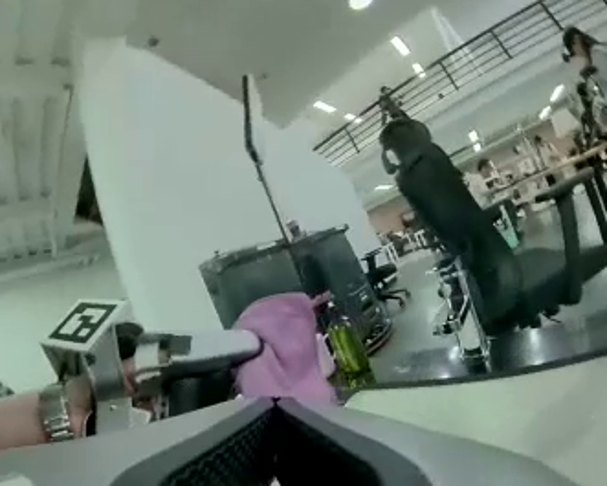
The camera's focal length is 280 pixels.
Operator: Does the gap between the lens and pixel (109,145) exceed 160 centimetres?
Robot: No.
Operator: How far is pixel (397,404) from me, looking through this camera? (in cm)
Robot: 42.1 centimetres.
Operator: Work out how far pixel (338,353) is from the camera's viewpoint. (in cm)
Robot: 55.1 centimetres.
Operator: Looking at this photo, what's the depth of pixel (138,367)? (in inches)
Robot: 6.9 inches.
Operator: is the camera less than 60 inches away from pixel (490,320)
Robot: Yes.
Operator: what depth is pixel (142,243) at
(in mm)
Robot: 999 millimetres.
